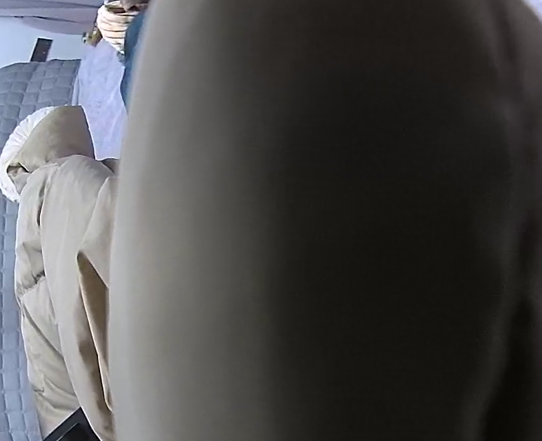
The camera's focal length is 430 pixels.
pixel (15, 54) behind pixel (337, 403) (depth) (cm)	171
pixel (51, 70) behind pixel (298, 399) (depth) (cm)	158
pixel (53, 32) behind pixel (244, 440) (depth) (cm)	189
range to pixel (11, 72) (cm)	158
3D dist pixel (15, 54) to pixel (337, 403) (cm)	233
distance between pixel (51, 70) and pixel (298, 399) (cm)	198
